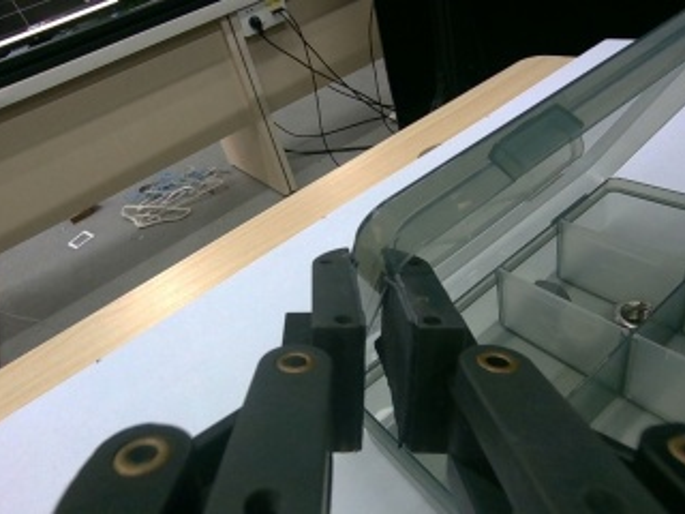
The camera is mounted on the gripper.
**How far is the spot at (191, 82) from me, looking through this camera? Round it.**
143 cm.

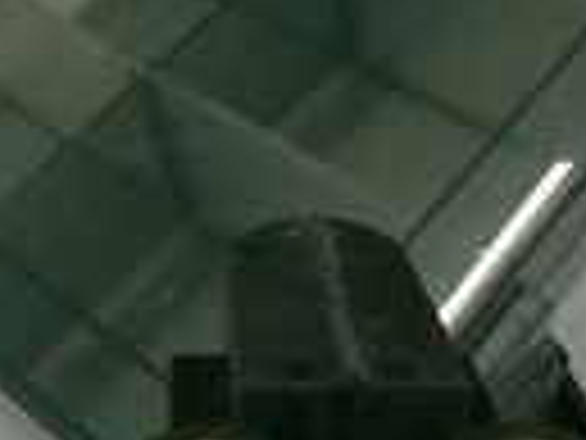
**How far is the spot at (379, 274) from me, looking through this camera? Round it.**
9 cm.

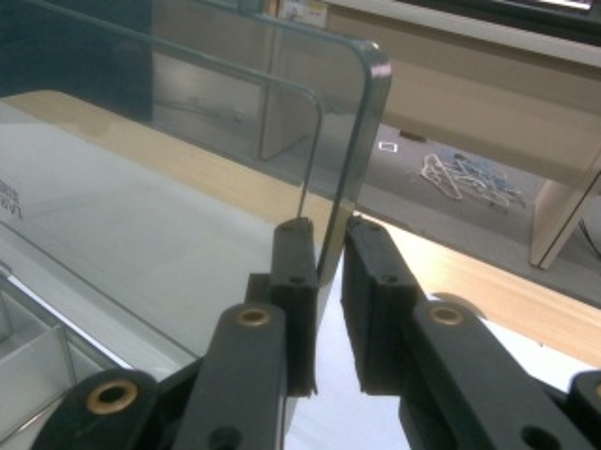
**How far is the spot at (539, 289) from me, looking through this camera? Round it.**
33 cm.

